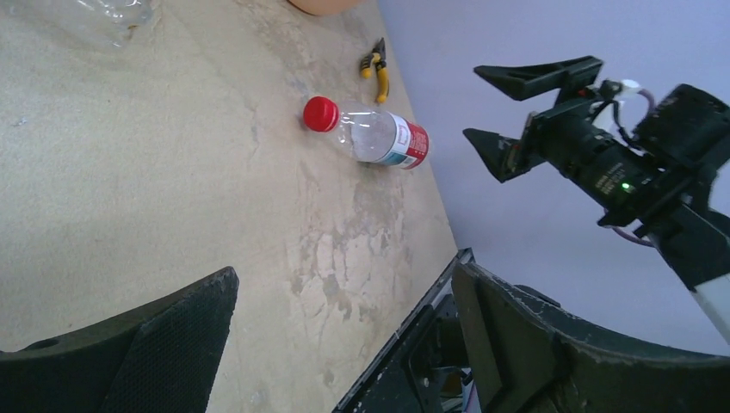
fingertips to the label at (406, 154) under 0.2 meters? (Y/N)
Answer:
N.
How long is a straight line from the fingertips to the red cap, in meters?
Answer:
0.229
